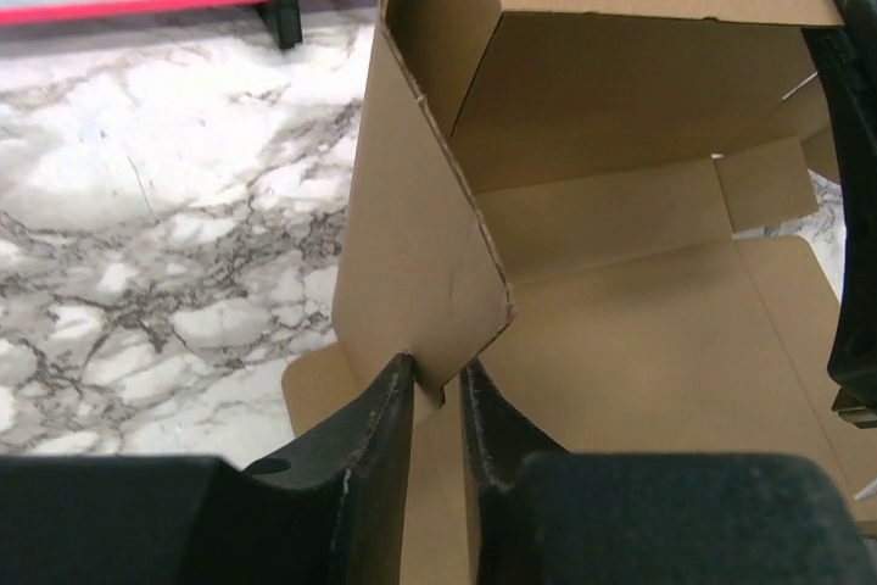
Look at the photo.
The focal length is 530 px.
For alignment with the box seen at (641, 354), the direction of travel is right.
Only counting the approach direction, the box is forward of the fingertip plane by 2.9 in.
